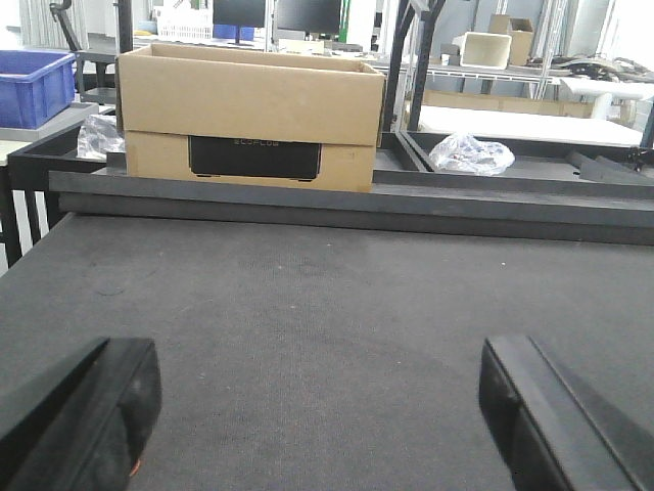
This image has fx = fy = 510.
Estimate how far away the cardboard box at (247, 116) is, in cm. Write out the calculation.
Real size ≈ 44.6 cm
Endpoints: (122, 108), (378, 126)
Size in pixels = sqrt((378 - 122)^2 + (126 - 108)^2) = 257 px
Distance = focal length * real size / size in pixels = 510 * 44.6 / 257 = 88.5 cm
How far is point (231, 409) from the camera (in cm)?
52.7
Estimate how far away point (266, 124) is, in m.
0.899
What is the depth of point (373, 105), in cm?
91.0
